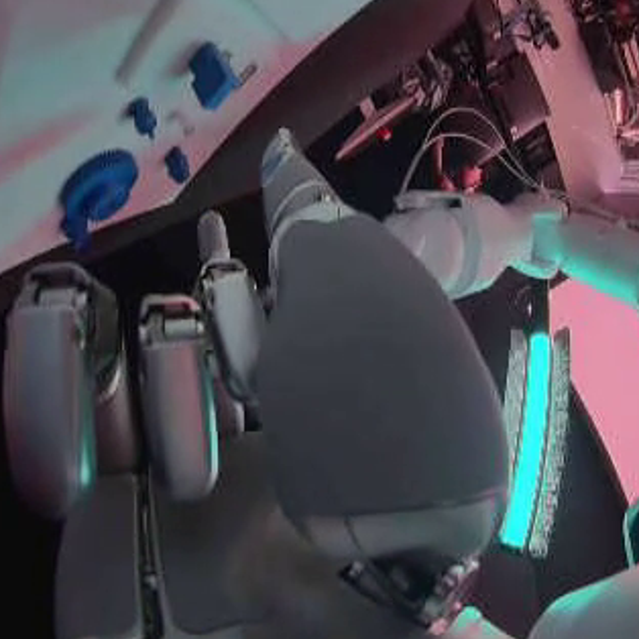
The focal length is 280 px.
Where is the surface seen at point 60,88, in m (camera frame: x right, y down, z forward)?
(-0.111, -0.076, 0.065)

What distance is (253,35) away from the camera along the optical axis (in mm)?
130

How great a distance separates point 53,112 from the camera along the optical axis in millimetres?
72

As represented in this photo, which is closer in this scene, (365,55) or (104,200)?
(104,200)

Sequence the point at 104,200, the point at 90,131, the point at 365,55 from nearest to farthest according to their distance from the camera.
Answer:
the point at 90,131 → the point at 104,200 → the point at 365,55

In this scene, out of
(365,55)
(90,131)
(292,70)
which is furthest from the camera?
(365,55)

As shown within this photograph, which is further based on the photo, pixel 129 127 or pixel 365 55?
pixel 365 55

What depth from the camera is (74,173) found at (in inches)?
4.73

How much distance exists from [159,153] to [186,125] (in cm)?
3.2

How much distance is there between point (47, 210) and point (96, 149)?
0.056 metres

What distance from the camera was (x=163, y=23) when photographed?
0.078 meters

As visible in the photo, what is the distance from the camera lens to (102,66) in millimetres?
75

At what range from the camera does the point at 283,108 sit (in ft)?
0.972

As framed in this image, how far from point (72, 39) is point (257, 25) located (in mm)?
111

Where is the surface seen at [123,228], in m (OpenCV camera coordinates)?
(-0.242, -0.084, 0.274)

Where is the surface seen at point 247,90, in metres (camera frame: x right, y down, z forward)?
(-0.059, -0.156, 0.194)

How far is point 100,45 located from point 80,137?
0.057 metres

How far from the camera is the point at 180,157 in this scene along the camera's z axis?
0.201 meters

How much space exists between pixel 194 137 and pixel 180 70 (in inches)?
4.05

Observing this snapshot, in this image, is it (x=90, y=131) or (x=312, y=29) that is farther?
(x=312, y=29)

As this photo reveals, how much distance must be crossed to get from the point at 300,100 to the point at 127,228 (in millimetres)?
263

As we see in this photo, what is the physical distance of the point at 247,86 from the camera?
186 millimetres

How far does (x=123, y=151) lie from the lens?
0.143m
